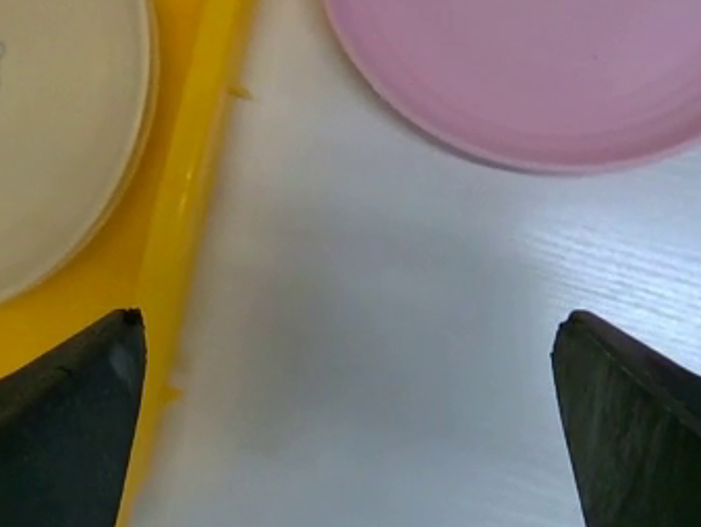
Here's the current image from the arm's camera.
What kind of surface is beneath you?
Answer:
A shiny, whitish tabletop.
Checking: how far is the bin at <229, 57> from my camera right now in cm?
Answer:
29.3
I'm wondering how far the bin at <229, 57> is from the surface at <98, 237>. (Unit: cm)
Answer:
10.1
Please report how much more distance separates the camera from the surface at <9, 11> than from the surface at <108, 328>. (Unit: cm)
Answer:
20.4
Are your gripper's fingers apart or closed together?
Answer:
They are apart, with a gap between them.
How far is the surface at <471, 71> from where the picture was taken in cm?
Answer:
32.1
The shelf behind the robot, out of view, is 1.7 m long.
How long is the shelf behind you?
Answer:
1.7 m
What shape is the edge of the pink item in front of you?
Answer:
Its visible edge is curved, like part of a circle.
